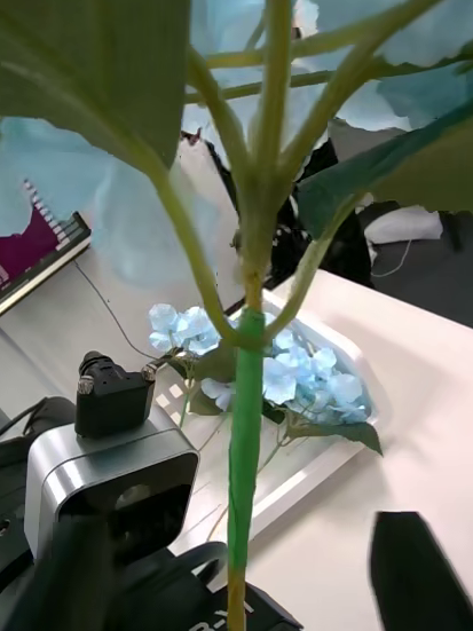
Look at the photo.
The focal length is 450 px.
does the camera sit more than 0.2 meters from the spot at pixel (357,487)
yes
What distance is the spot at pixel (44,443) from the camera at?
0.116 meters
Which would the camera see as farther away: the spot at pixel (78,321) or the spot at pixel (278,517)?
the spot at pixel (78,321)
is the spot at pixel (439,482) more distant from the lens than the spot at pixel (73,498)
yes
